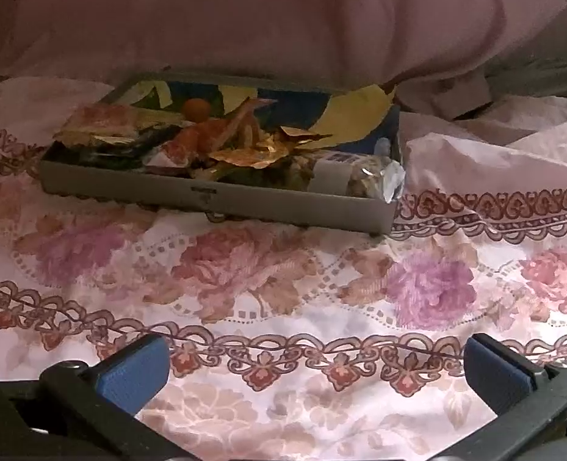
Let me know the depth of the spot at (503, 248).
about 39 centimeters
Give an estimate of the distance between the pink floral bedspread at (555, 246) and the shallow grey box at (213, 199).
about 33 centimeters
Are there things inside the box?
Yes, there are several things inside the box.
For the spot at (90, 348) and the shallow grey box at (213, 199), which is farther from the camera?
the shallow grey box at (213, 199)
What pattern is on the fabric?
The fabric has a pattern of pink and purple flowers with decorative scroll borders.
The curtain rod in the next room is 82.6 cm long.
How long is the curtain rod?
The curtain rod is 82.6 cm long.
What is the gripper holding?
The gripper isn't holding anything.
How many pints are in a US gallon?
There are 8 US pints in a US gallon.
